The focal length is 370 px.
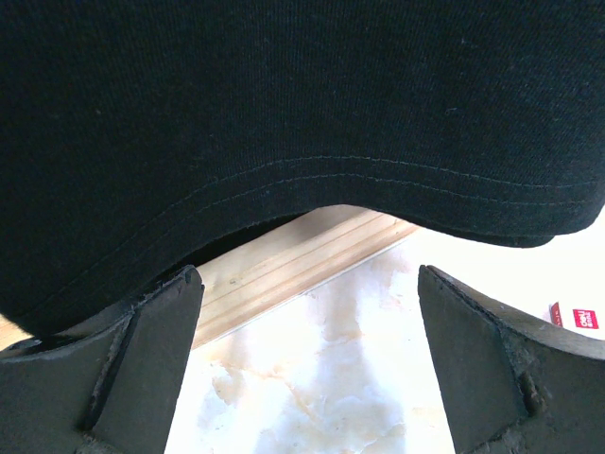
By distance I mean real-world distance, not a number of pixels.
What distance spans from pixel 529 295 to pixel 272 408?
15.8cm

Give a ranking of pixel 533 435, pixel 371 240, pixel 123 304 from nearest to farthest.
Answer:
1. pixel 533 435
2. pixel 123 304
3. pixel 371 240

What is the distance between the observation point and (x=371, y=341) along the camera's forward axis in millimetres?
208

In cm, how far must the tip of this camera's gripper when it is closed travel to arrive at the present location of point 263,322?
8.7

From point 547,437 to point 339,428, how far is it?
13.3 centimetres

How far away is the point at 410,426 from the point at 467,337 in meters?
0.106

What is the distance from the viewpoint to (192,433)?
0.630 feet

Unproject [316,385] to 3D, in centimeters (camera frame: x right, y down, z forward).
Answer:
(0.5, 8.5, 19.9)

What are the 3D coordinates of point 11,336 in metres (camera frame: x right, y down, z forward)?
(-0.179, 0.066, 0.222)

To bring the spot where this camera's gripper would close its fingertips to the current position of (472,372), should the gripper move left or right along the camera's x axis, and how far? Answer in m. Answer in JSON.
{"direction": "right", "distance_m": 0.043}

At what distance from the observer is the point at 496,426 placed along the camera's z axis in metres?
0.086

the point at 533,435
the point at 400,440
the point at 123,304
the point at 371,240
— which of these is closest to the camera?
the point at 533,435

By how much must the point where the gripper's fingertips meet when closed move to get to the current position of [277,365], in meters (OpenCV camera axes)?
(-0.018, 0.058, 0.058)

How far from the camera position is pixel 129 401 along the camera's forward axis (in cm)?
9.1

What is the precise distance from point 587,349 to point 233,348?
18.4 cm

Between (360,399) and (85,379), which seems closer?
(85,379)

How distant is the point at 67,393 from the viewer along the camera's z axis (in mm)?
68

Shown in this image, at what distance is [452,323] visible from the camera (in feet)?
0.366

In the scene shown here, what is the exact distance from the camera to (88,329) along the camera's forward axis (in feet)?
0.279

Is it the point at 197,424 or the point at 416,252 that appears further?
the point at 416,252

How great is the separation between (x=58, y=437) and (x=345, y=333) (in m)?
0.161

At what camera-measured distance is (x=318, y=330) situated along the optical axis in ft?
0.709

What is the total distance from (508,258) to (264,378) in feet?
0.535

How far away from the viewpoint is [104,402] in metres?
0.081

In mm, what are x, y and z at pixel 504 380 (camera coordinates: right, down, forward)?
(44, 34, 82)

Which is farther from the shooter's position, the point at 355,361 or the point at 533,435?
the point at 355,361

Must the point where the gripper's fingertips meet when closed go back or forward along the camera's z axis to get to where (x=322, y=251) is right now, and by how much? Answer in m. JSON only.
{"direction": "forward", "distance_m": 0.057}
